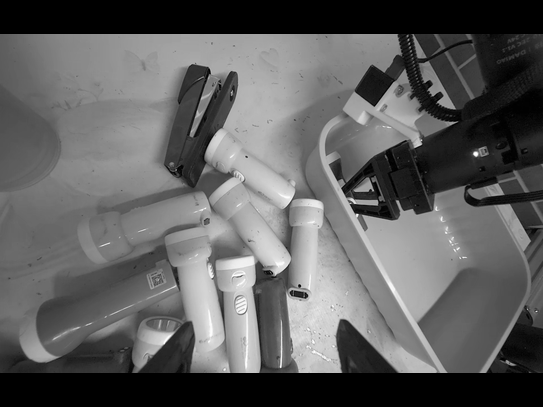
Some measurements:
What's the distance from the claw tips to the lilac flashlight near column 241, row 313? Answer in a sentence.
That's about 12.1 cm.
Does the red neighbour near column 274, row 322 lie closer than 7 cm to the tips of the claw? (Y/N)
N.
